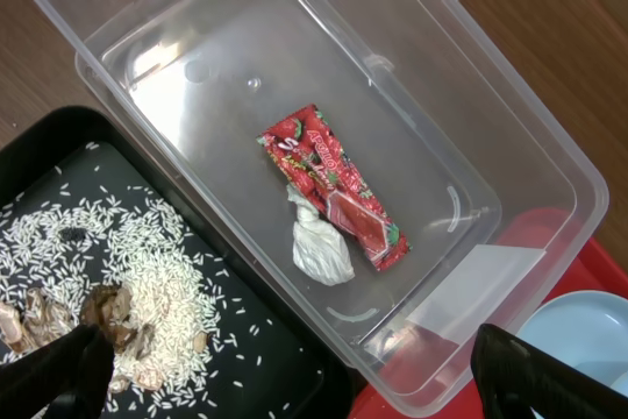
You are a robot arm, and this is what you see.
**In which lateral direction, left or right, does the red serving tray at 596,272 sit relative to the gripper? Reply in plain English.**
To reach the red serving tray at 596,272, the hand has to go right.

**How far off are the gripper fingertips from the red snack wrapper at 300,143? Reply in plain English.**
The red snack wrapper sits 8.0 inches from the gripper's fingertips.

**How far to the left or right of where the gripper is pointing is the black tray at 304,380? Reply in plain English.**
The lateral move that lines the hand up with the black tray at 304,380 is 0.3 inches right.

**In the wrist image, what vertical offset does the black tray at 304,380 have from the end effector's pointing axis? Reply in plain English.**
Viewed through the wrist-mounted camera, the black tray at 304,380 is displaced vertically from the gripper's boresight by 6.4 inches down.

**What forward distance along the gripper's axis separates the fingertips from the red serving tray at 596,272? Reply in plain English.**
The forward distance from the fingertips along the tool axis to the red serving tray at 596,272 is 7.9 inches.

